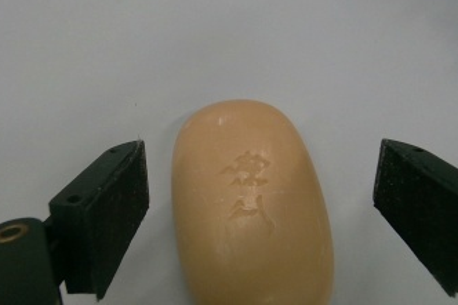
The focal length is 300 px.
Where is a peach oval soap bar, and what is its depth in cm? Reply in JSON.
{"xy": [251, 215], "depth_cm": 10.3}
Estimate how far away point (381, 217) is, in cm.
13.0
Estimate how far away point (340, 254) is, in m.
0.123
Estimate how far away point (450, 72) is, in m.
0.169
